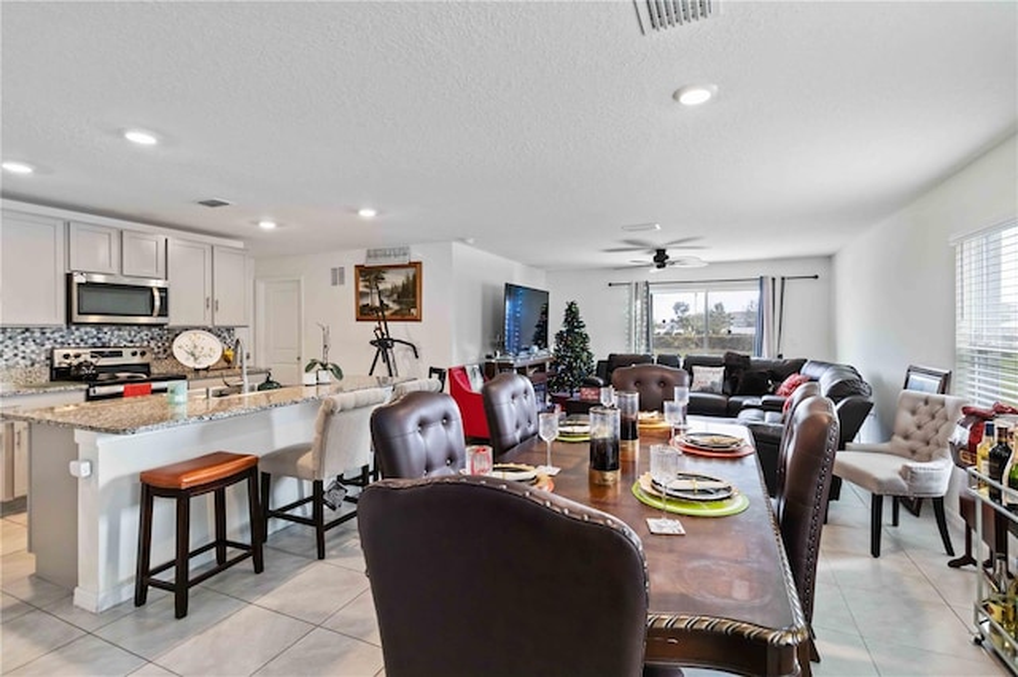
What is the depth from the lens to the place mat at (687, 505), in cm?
145.5
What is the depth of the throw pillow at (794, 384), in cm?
562.1
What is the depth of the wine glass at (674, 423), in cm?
248.6
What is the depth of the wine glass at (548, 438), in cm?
195.6
